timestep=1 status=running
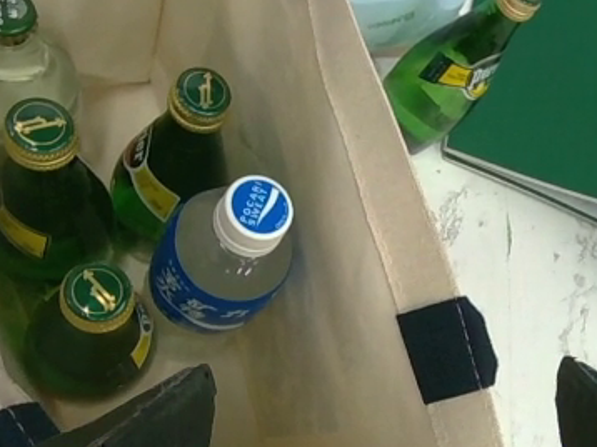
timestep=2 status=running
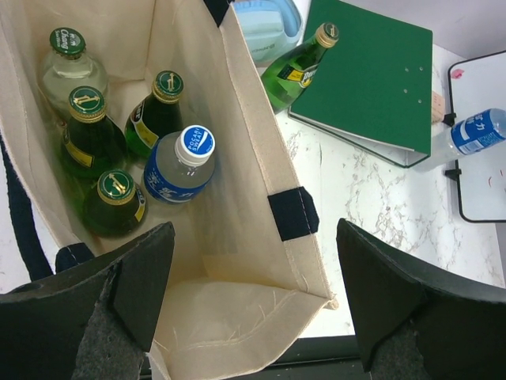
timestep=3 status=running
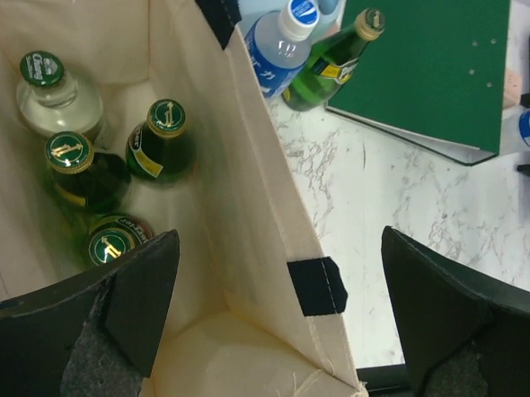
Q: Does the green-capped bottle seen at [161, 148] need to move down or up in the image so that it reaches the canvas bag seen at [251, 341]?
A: down
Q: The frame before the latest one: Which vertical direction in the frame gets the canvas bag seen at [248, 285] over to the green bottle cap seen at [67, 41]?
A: up
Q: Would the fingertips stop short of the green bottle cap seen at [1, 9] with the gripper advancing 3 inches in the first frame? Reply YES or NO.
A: YES
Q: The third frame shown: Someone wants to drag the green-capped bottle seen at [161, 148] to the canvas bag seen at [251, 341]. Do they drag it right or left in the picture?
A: right
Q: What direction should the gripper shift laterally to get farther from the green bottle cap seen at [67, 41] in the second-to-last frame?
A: right
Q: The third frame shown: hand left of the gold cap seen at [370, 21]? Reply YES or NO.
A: YES
